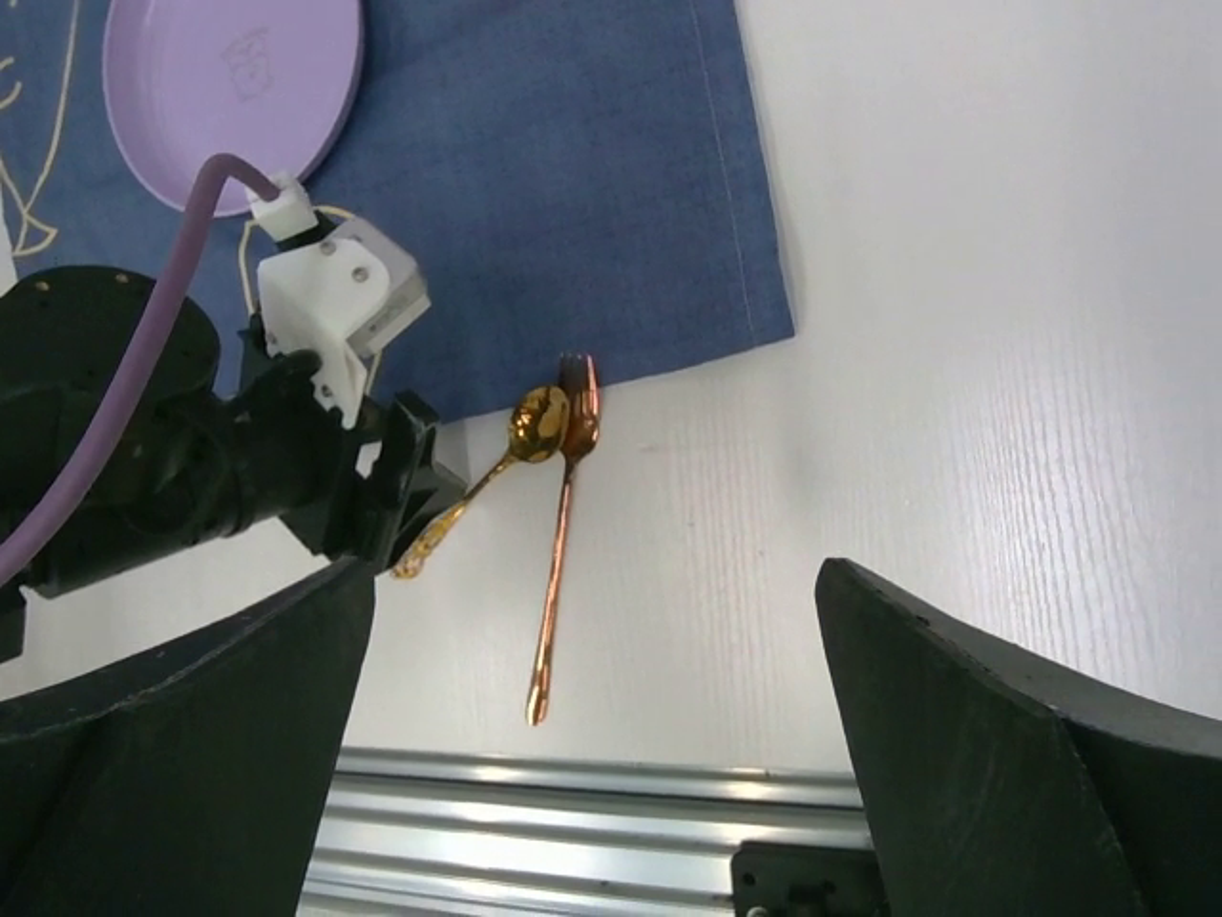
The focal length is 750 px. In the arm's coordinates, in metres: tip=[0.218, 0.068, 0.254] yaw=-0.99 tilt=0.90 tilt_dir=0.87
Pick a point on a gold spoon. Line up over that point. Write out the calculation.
Gold spoon: pixel (541, 415)
Where the gripper would land: (760, 495)
Offset right in the picture: about -0.115 m
Offset up in the picture: about 0.041 m
Picture right, in the arm's axes = (cos(yaw), sin(yaw)) = (cos(-0.99), sin(-0.99)) = (0.549, -0.836)
Picture up, in the arm's axes = (-sin(yaw), cos(yaw)) = (0.836, 0.549)
Move = offset right * picture right + offset up * picture up = -0.115 * (0.549, -0.836) + 0.041 * (0.836, 0.549) = (-0.029, 0.119) m
Target = tip + move = (0.218, 0.068) + (-0.029, 0.119) = (0.189, 0.187) m
Distance to move = sqrt((-0.029)^2 + 0.119^2) = 0.122 m
Already lined up (within 0.02 m)? 0.122 >= 0.02, so no
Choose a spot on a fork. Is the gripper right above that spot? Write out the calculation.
Fork: pixel (579, 381)
Where the gripper would land: (760, 495)
Offset right in the picture: about -0.097 m
Offset up in the picture: about 0.059 m
Picture right, in the arm's axes = (cos(yaw), sin(yaw)) = (cos(-0.99), sin(-0.99)) = (0.549, -0.836)
Picture up, in the arm's axes = (-sin(yaw), cos(yaw)) = (0.836, 0.549)
Move = offset right * picture right + offset up * picture up = -0.097 * (0.549, -0.836) + 0.059 * (0.836, 0.549) = (-0.004, 0.113) m
Target = tip + move = (0.218, 0.068) + (-0.004, 0.113) = (0.214, 0.181) m
Distance to move = sqrt((-0.004)^2 + 0.113^2) = 0.113 m
Lined up (within 0.02 m)? 0.113 >= 0.02, so no
